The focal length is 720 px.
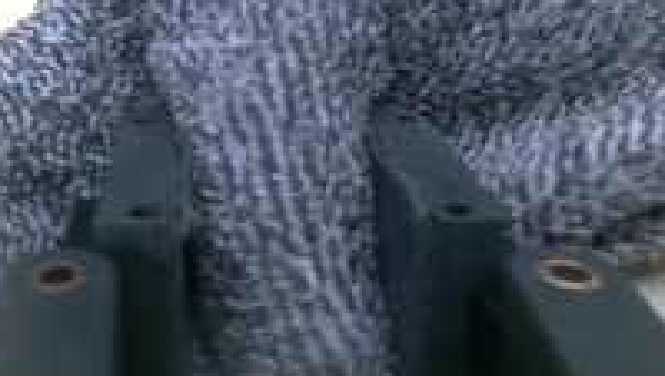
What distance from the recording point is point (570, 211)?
0.304ft

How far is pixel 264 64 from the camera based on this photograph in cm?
8.8

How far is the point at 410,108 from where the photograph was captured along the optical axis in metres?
0.099

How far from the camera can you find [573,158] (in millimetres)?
94

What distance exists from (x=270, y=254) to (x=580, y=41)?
0.049m

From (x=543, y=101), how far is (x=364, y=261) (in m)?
0.034

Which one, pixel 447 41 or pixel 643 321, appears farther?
pixel 447 41

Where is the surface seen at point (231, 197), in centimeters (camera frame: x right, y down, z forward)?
(-1.2, 0.1, 8.3)

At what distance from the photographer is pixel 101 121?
0.304ft

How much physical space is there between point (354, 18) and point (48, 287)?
5.1 cm

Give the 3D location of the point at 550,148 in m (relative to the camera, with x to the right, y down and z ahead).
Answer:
(0.026, -0.005, 0.096)

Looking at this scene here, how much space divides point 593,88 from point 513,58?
0.035 ft

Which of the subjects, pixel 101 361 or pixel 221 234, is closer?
pixel 101 361

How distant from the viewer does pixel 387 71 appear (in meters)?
0.097

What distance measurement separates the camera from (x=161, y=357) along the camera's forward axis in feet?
0.233

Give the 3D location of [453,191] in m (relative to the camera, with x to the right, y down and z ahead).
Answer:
(0.012, 0.000, 0.078)

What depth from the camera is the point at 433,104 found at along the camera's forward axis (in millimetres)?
100

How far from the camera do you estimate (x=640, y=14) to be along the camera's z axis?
0.099 meters

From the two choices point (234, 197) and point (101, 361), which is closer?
point (101, 361)
